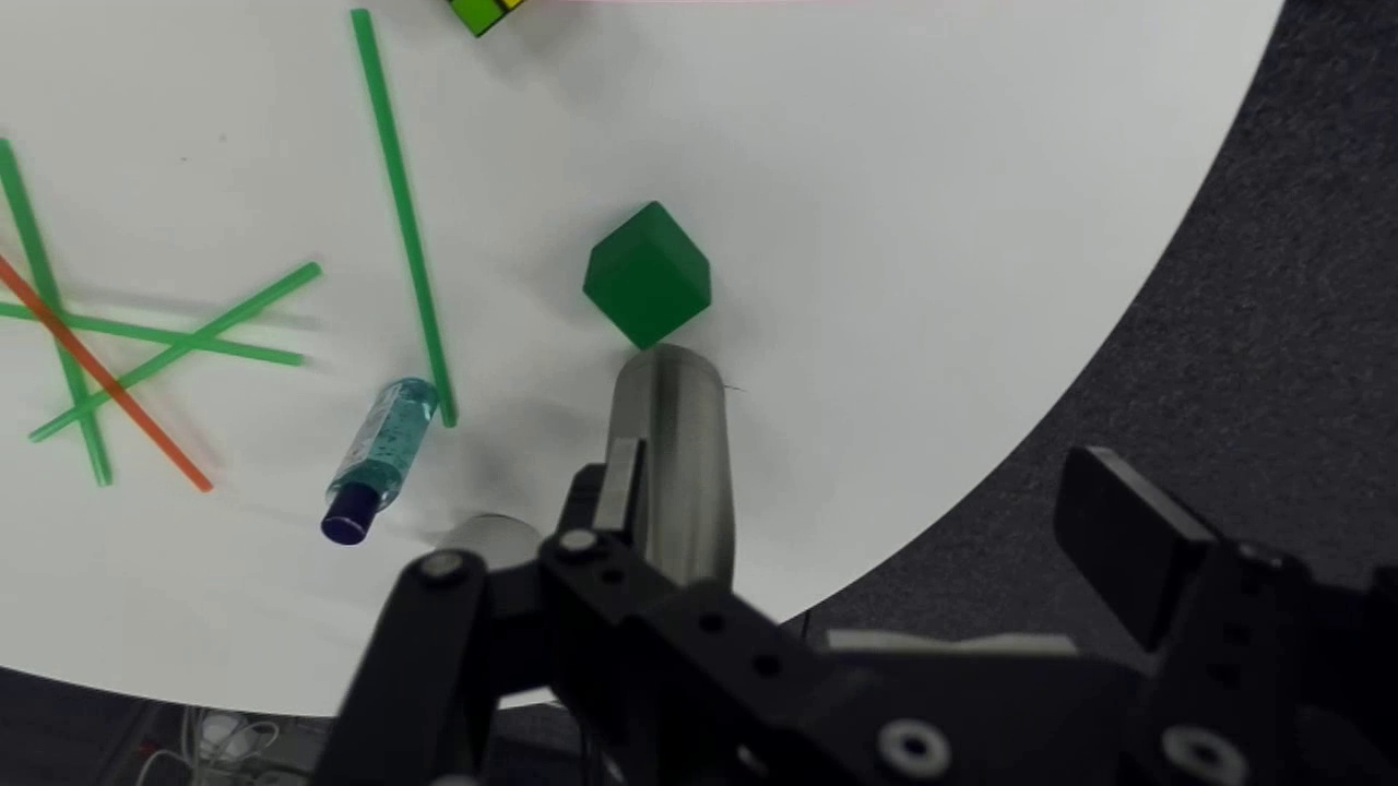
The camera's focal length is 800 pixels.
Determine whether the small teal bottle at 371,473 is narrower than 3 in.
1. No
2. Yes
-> 2
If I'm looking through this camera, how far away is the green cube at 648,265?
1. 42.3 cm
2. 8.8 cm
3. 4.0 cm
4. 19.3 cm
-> 1
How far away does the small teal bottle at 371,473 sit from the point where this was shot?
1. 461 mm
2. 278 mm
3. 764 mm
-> 1
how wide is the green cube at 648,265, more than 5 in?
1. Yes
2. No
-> 2
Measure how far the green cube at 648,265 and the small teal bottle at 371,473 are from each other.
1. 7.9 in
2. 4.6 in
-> 1
